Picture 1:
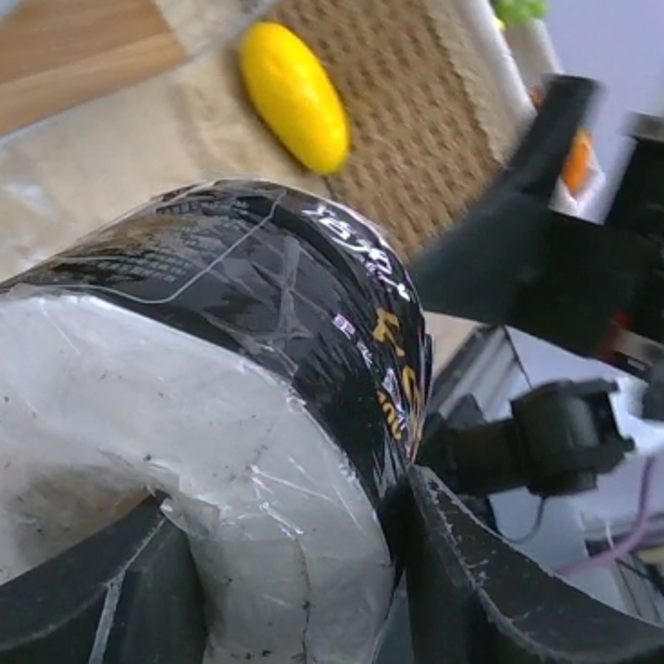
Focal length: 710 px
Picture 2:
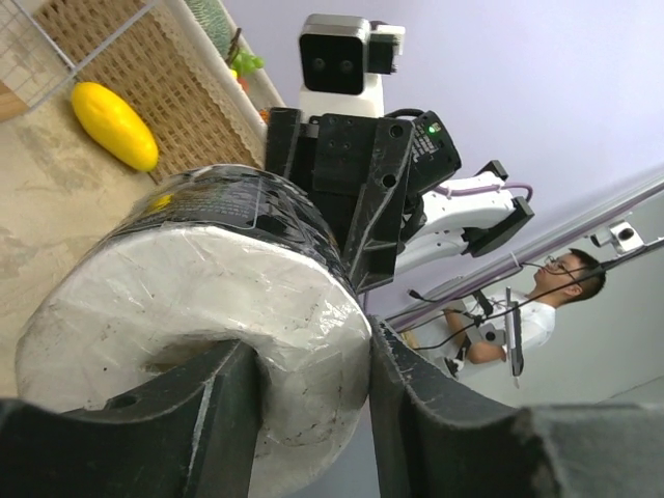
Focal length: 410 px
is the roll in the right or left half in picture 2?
Left
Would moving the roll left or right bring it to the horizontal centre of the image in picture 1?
Right
